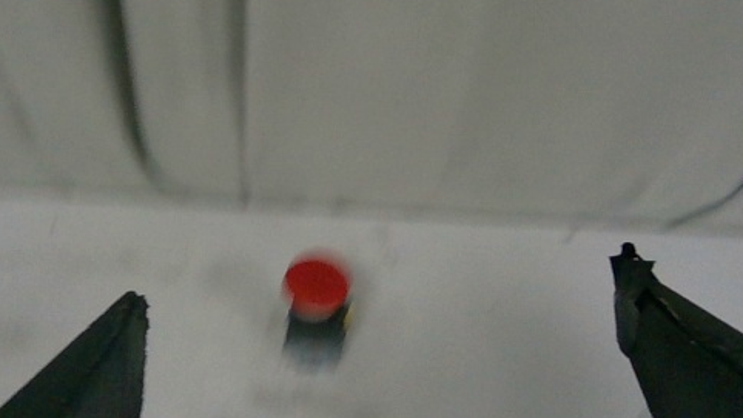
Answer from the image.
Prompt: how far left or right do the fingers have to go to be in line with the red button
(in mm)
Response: The side offset from the fingertips to the red button works out to 3 mm to the left.

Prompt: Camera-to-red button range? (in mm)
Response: The red button appears at a camera distance of 335 mm.

